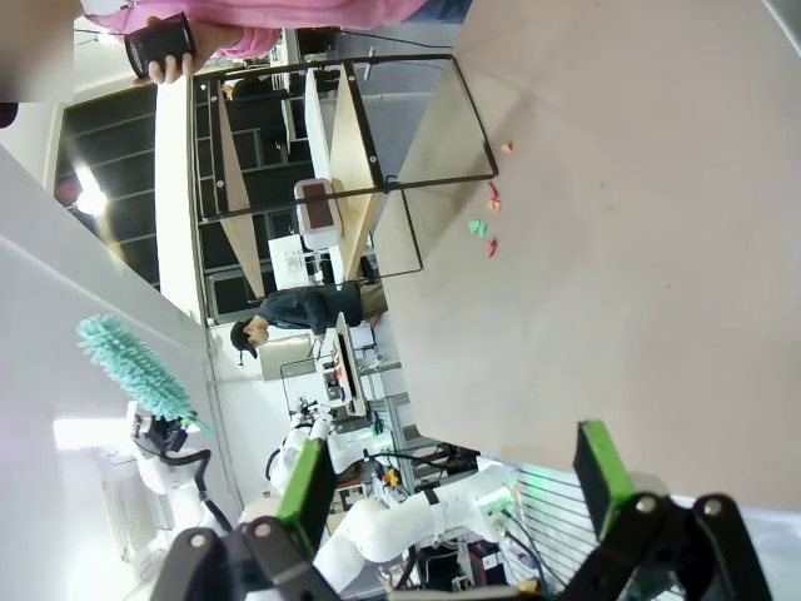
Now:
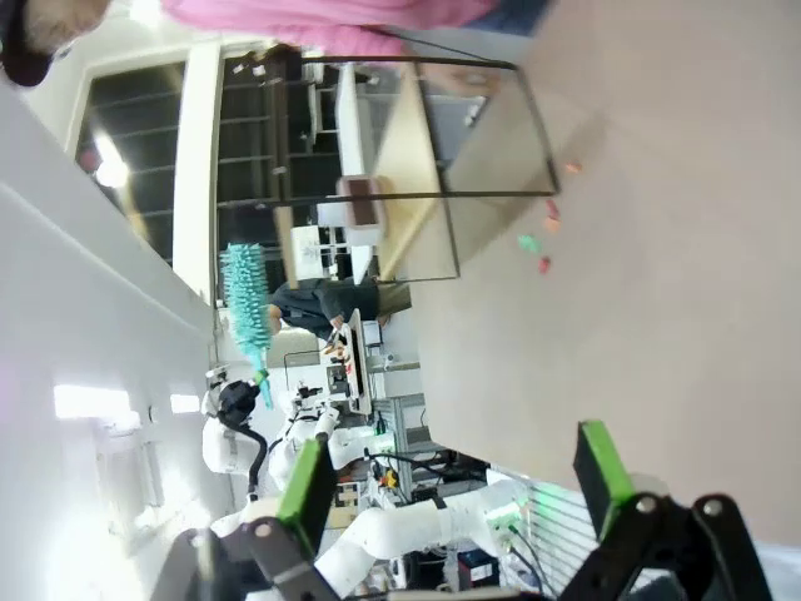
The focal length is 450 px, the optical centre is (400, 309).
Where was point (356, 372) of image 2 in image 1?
[347, 375]
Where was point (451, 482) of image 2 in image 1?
[454, 474]
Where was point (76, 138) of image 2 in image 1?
[54, 172]
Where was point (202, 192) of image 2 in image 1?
[182, 212]
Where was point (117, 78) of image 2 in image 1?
[88, 105]
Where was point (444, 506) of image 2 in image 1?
[435, 496]
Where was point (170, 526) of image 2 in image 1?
hidden
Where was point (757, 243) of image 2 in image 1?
[683, 196]
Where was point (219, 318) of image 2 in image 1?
[212, 337]
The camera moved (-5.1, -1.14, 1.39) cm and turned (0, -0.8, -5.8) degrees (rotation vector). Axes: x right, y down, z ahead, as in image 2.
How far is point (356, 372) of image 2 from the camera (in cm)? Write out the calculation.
In image 1: (347, 375)
Lens distortion: small
With the camera's turn undone = (347, 375) rotated by (0, 0.8, 5.8) degrees = (347, 370)
Shift in x = 347 - 356 = -9 px, too small to triangulate
Depth by eye ≈ 246.7 cm
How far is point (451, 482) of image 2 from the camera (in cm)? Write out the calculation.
In image 1: (454, 474)
Lens distortion: too large to triangulate
Depth by eye ≈ 245.4 cm
